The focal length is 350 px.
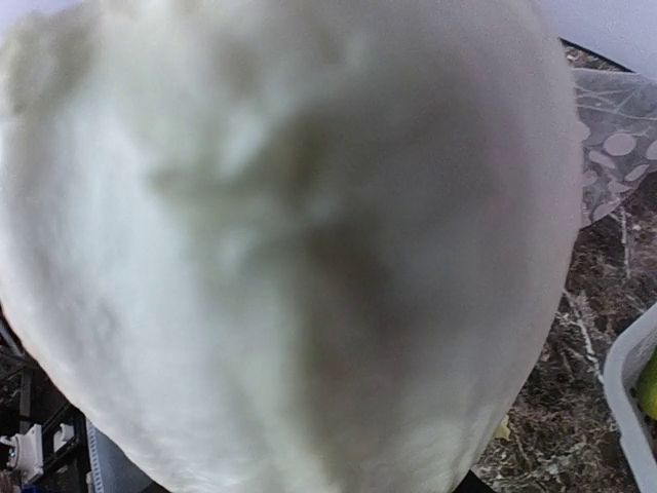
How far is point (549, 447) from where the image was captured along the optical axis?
0.238 meters

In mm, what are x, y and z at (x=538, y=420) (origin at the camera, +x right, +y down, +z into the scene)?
(205, 161, 256)

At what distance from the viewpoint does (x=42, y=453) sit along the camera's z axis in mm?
622

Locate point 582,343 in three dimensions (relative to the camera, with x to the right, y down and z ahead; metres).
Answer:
(0.253, 0.092, 0.264)

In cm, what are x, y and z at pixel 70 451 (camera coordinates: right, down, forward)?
(-57.3, 47.0, 57.4)

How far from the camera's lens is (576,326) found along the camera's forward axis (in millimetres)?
274

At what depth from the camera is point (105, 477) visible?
50.7 cm

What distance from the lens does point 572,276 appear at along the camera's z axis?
29.6cm

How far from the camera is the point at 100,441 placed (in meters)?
0.560

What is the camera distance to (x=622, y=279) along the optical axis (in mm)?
262

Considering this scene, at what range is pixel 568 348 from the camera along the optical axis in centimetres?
27.0

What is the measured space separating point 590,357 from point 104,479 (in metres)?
0.816

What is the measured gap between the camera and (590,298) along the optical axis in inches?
10.87

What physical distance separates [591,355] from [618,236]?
0.432ft
